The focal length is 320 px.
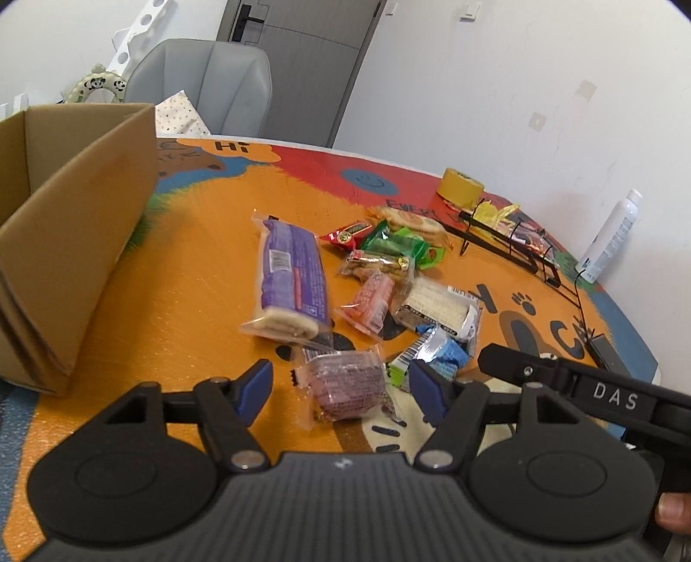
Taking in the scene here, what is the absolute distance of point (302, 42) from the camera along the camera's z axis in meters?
1.445

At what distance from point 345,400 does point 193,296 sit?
12.5cm

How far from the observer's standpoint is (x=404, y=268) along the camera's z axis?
258mm

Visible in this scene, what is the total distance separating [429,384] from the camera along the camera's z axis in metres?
0.114

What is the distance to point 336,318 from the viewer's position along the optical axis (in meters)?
0.234

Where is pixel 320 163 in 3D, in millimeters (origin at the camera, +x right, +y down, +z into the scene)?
(-34, -198, 481)

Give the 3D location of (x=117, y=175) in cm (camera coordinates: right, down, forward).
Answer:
(-13.9, -7.0, 15.3)

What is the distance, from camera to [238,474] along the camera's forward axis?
0.056 meters

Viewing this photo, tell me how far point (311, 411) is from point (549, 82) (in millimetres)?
1052

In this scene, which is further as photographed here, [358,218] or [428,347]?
[358,218]

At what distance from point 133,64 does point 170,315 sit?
1.792 meters

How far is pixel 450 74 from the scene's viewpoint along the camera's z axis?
1.024 meters

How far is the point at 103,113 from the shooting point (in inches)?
7.12

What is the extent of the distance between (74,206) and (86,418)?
106 millimetres

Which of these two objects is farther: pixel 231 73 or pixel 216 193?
pixel 231 73

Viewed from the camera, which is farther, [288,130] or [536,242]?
[288,130]

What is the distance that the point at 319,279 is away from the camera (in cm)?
22.2
